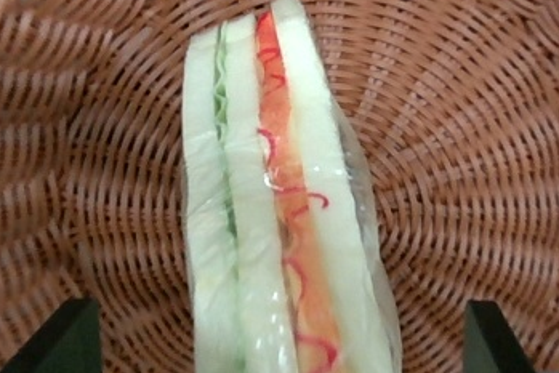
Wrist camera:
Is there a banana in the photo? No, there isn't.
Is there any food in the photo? Yes, there is.
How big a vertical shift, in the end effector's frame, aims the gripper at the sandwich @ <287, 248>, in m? Up 0.015 meters.
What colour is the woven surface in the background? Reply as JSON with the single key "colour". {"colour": "brown"}
